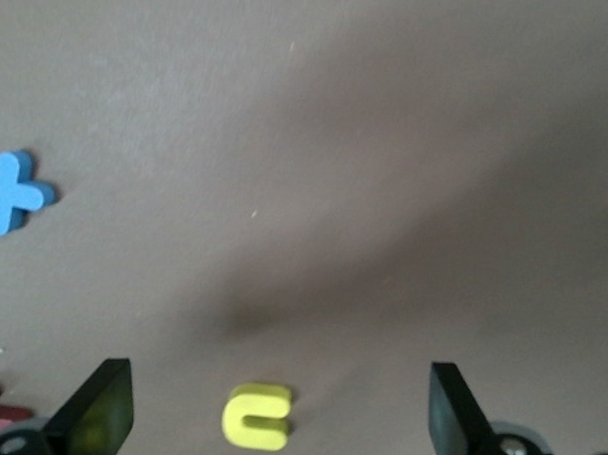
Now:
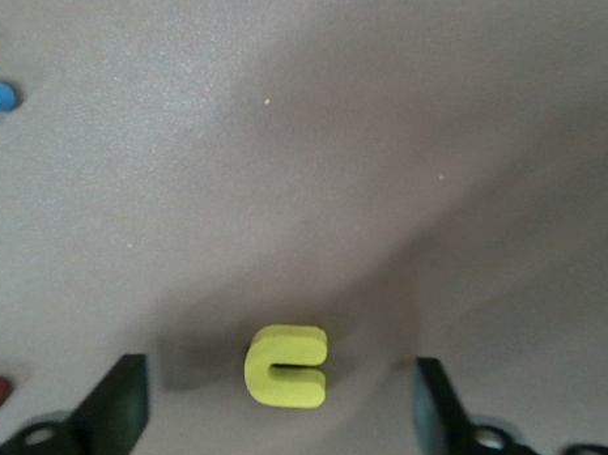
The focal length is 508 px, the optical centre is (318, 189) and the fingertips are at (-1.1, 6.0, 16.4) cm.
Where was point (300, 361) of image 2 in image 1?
[267, 414]
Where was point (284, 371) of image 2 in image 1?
[254, 421]
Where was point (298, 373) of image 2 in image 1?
[265, 423]
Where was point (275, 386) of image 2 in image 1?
[246, 432]
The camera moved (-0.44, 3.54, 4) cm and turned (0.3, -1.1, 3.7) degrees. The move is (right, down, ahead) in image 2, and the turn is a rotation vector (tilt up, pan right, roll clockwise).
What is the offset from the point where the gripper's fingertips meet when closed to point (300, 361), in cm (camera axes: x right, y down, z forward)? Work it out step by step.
Match in image 1: (267, 414)
Lens distortion: small
Without the rotation = (267, 414) rotated by (-0.3, 1.1, -3.7) degrees = (291, 419)
Disparity in y = 419 - 361 = 58 px
Pixels from centre = 419 - 189 = 230 px
Depth = (focal length * move down - pixels from centre * move ahead) / disparity = (508 * 3.54 - 230 * 4) / 58 = (1798.32 - 920) / 58 = 878.32 / 58 = 15.1 cm
Right of the camera = (x - centre x) * depth / focal length = (300 - 318) * 15.1 / 508 = -0.5 cm
Down from the camera = (y - centre y) * depth / focal length = (361 - 189) * 15.1 / 508 = 5.1 cm
From the fingertips = (right, down, depth) - fingertips = (-0.5, 5.1, 15.1) - (-1.1, 6.0, 16.4) = (0.6, -0.9, -1.3) cm
Between the fingers? yes
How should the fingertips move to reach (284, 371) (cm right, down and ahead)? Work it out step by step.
Match in image 1: (254, 421)
Lens distortion: small
Without the rotation = (254, 421) rotated by (-0.3, 1.1, -3.7) degrees = (279, 427)
Disparity in y = 427 - 371 = 56 px
Pixels from centre = 427 - 189 = 238 px
Depth = (focal length * move down - pixels from centre * move ahead) / disparity = (508 * 3.54 - 238 * 4) / 56 = (1798.32 - 952) / 56 = 846.32 / 56 = 15.1 cm
Right of the camera = (x - centre x) * depth / focal length = (284 - 318) * 15.1 / 508 = -1.0 cm
Down from the camera = (y - centre y) * depth / focal length = (371 - 189) * 15.1 / 508 = 5.4 cm
From the fingertips = (right, down, depth) - fingertips = (-1.0, 5.4, 15.1) - (-1.1, 6.0, 16.4) = (0.1, -0.6, -1.3) cm
Between the fingers? yes
